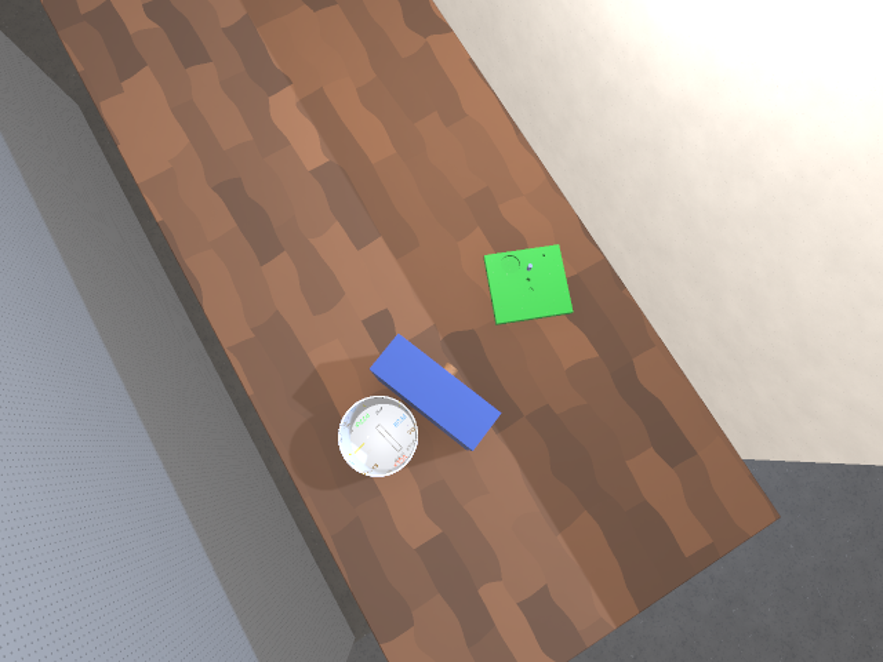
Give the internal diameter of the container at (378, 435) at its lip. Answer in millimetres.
103
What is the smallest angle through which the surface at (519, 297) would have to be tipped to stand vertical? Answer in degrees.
90
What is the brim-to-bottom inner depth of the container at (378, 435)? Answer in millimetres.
82
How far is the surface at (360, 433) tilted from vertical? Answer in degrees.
90
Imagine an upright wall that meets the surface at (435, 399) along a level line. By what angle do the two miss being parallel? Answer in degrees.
90
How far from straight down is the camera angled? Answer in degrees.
11
